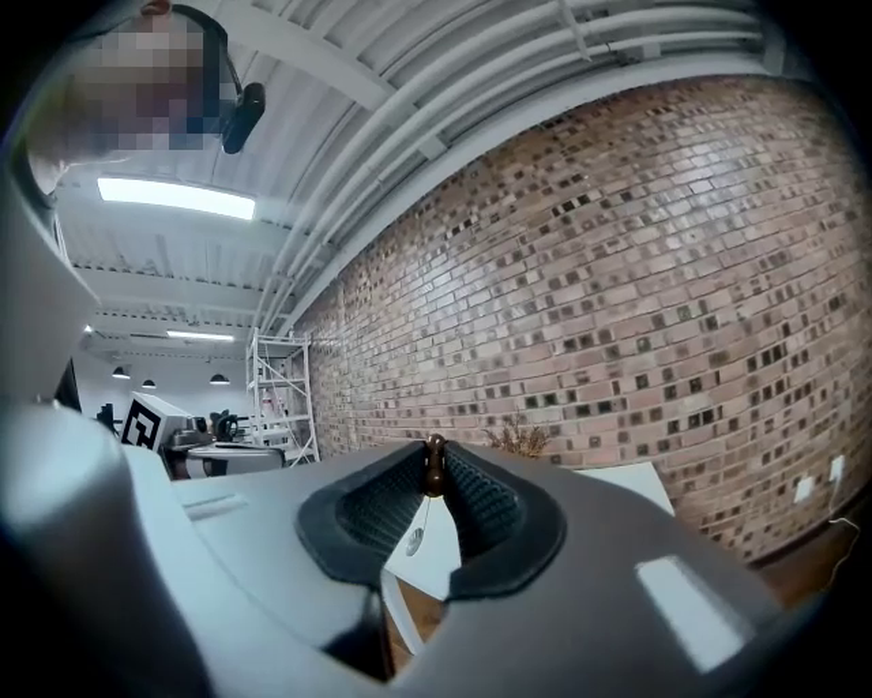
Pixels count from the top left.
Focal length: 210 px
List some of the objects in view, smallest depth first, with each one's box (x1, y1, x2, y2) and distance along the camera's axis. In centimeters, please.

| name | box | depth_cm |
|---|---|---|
| dried brown plant | [485, 413, 549, 458] | 69.1 |
| white metal scaffold | [245, 329, 320, 468] | 241.4 |

